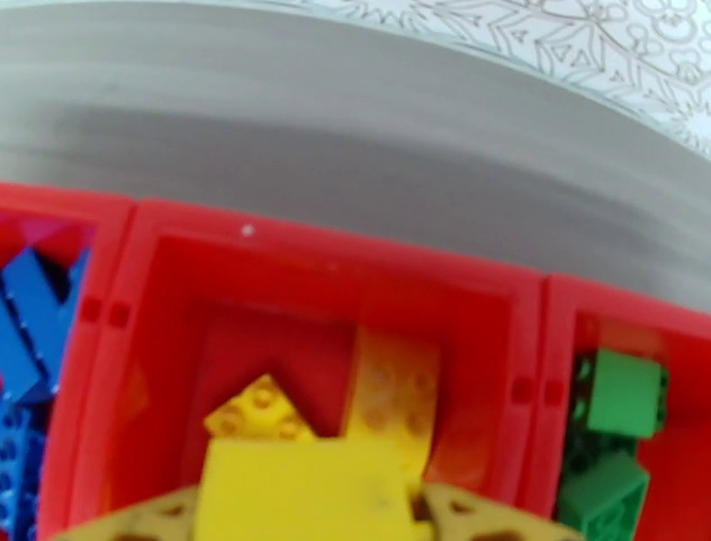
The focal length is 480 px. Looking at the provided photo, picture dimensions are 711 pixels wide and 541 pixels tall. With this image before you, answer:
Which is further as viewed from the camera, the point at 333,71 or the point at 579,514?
the point at 333,71

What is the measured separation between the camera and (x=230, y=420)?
0.170 m

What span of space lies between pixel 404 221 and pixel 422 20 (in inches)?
5.58

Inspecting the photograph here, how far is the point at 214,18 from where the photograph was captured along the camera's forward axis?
0.242m

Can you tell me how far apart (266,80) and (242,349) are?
13.9cm

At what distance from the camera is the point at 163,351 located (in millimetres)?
140

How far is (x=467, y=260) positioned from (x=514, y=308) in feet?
0.062

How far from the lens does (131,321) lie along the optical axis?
4.50 inches

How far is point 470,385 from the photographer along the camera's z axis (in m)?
0.150

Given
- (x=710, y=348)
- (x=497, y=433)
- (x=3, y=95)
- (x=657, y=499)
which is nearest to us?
(x=497, y=433)

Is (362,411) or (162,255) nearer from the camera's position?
(162,255)

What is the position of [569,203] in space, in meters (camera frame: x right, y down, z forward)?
(0.113, -0.035, 0.227)

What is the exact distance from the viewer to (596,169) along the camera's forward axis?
23.5 cm

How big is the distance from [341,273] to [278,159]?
0.354 feet

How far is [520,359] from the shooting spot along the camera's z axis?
12.1cm

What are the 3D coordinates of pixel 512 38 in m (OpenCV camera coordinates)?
(0.100, -0.143, 0.253)

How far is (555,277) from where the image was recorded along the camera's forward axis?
0.128 meters

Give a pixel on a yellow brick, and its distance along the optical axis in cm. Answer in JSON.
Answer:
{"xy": [302, 499], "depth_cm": 7.4}
